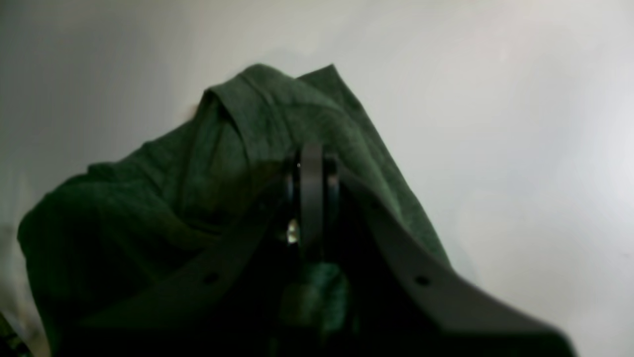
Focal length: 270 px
**The spot at pixel (x=151, y=98) and the spot at pixel (x=57, y=137): distance? [millimeters]**
99

**The spot at pixel (x=617, y=321) or the spot at pixel (x=151, y=98), farther from camera?**
spot at pixel (x=151, y=98)

**State how much farther from the camera the spot at pixel (x=437, y=93) is than the spot at pixel (x=338, y=206). [millimeters]**
65

**distance camera the spot at pixel (x=106, y=35)
[millimeters]**
228

